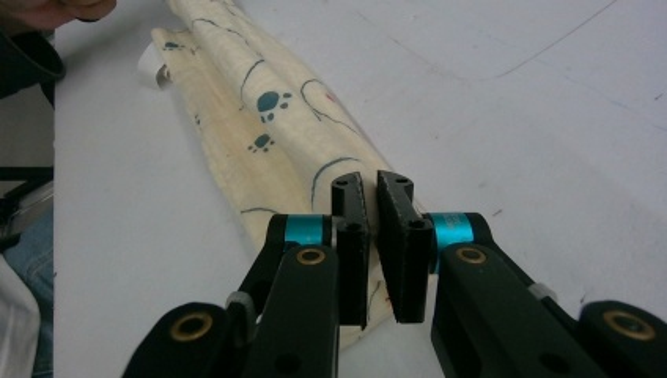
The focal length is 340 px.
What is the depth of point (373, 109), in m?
0.195
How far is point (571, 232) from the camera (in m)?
0.131
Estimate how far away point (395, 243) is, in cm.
8.3
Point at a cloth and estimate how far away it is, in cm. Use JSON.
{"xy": [299, 136], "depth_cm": 14.1}
